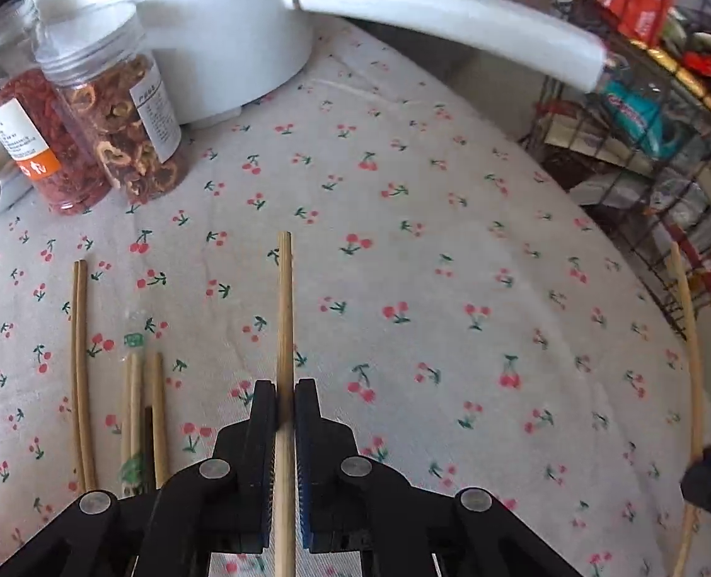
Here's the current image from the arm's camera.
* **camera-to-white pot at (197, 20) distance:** 6.7 inches
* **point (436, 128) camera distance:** 10.4 inches
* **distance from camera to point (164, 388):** 6.5 inches
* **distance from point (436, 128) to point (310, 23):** 5.0 inches
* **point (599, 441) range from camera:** 6.4 inches
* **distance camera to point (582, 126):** 13.2 inches
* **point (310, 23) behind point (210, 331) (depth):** 2.8 inches
